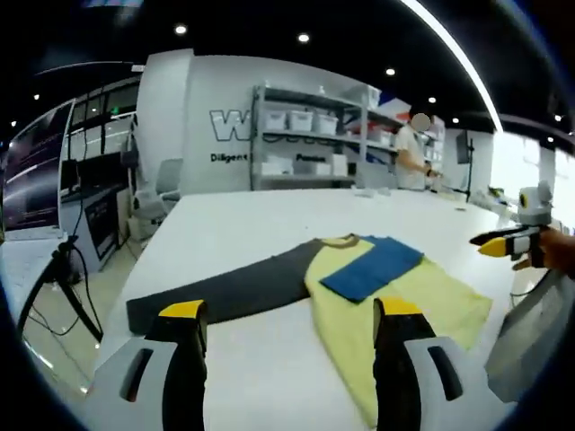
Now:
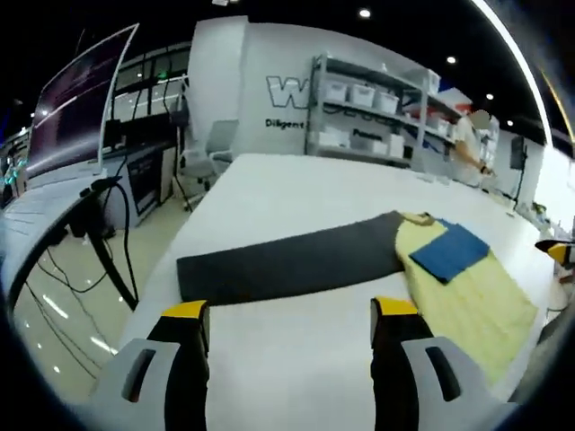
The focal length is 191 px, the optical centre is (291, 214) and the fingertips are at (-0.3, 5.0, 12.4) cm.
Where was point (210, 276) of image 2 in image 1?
[151, 314]
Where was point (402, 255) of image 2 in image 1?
[310, 283]
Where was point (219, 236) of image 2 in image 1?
[166, 276]
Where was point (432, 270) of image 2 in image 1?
[343, 292]
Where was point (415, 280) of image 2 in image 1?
[318, 306]
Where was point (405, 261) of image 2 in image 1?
[312, 288]
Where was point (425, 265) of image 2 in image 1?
[336, 288]
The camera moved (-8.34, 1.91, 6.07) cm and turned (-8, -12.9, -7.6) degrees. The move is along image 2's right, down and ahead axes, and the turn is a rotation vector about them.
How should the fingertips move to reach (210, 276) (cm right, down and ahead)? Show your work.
Match in image 1: (151, 314)
Lens distortion: too large to triangulate
Estimated depth ~ 21.4 cm
Right of the camera ~ -10.1 cm
Down from the camera ~ 7.7 cm
From the fingertips = (right, down, depth) - fingertips = (-10.1, 7.7, 21.4) - (-0.3, 5.0, 12.4) = (-9.8, 2.7, 9.0) cm
Between the fingers? no
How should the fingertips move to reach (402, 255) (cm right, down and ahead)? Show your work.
Match in image 1: (310, 283)
Lens distortion: too large to triangulate
Estimated depth ~ 26.5 cm
Right of the camera ~ 17.7 cm
Down from the camera ~ 6.6 cm
From the fingertips = (right, down, depth) - fingertips = (17.7, 6.6, 26.5) - (-0.3, 5.0, 12.4) = (18.0, 1.6, 14.1) cm
Between the fingers? no
